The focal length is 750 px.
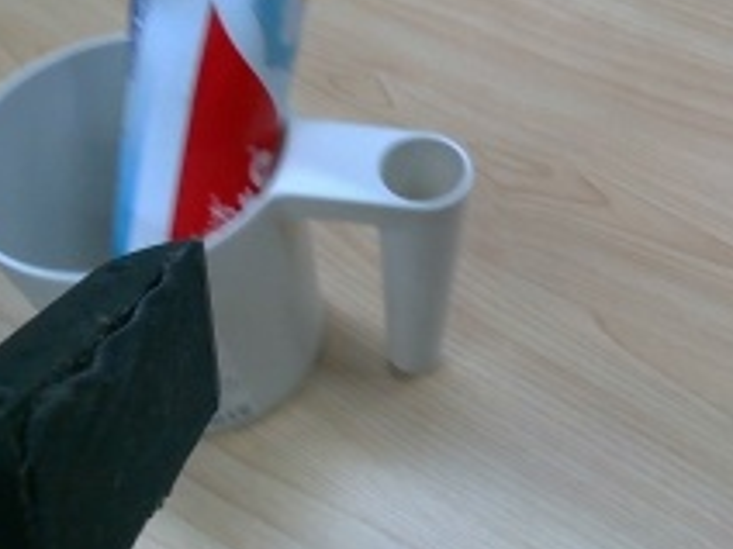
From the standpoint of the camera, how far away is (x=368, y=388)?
0.815 feet

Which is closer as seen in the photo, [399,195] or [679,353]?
[399,195]

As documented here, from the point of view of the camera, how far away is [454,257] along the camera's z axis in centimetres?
19.4

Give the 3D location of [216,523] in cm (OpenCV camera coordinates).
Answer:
(-4.2, 7.1, 23.1)

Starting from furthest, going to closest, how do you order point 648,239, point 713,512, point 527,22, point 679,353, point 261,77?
point 527,22, point 648,239, point 679,353, point 713,512, point 261,77

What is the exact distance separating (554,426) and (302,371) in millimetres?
81

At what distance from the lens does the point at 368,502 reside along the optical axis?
0.229m

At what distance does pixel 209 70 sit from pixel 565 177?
16.9cm

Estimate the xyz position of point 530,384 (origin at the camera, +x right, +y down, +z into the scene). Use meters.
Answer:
(0.054, 0.036, 0.245)

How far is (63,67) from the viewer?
7.98 inches

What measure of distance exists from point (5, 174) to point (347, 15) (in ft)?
0.643

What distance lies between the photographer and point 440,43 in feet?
1.100

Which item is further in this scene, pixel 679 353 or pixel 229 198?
pixel 679 353

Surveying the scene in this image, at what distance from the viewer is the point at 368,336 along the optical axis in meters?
0.258

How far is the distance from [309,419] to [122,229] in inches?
3.32

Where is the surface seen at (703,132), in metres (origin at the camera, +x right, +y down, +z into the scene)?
(0.143, -0.060, 0.299)

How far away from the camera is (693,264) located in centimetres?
26.6

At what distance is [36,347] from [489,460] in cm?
18.3

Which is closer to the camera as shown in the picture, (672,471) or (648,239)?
(672,471)

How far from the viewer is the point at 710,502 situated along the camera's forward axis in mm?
221

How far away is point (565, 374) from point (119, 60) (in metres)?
0.164

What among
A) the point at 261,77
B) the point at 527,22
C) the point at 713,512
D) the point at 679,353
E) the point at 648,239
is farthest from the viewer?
the point at 527,22

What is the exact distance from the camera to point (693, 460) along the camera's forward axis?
228 mm
